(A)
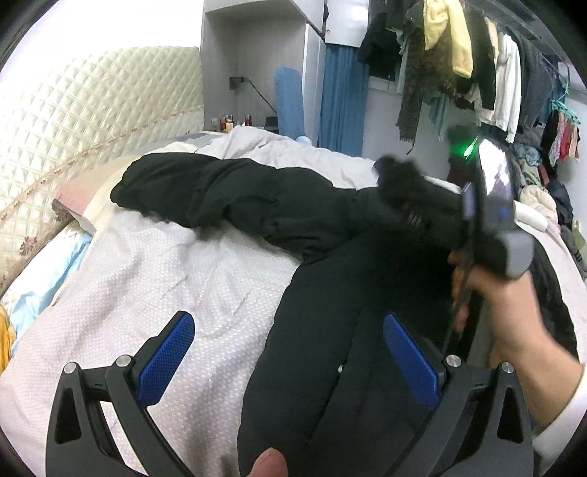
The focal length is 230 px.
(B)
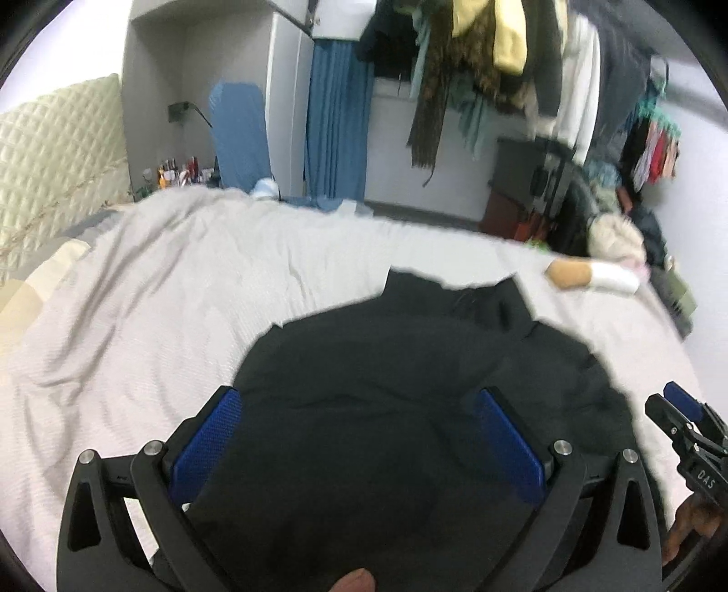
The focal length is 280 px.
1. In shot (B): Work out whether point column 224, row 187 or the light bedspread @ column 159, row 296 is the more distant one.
My answer is point column 224, row 187.
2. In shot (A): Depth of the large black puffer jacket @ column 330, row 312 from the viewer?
I'd estimate 232 mm.
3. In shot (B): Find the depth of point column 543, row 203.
The camera is 1360 mm from point column 543, row 203.
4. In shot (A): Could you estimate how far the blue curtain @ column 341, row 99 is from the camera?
I'd say 1674 mm.
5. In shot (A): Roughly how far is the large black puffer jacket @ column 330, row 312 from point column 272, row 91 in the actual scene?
I get 1395 mm.
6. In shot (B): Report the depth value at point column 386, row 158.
1814 mm or so.
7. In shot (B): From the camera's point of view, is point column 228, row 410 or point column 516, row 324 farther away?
The more distant is point column 516, row 324.
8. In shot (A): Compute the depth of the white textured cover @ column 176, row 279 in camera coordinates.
It's roughly 272 mm from the lens.
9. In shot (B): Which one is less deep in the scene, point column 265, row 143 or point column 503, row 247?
That's point column 503, row 247.
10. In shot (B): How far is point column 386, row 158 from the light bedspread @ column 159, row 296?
I'd say 1852 mm.
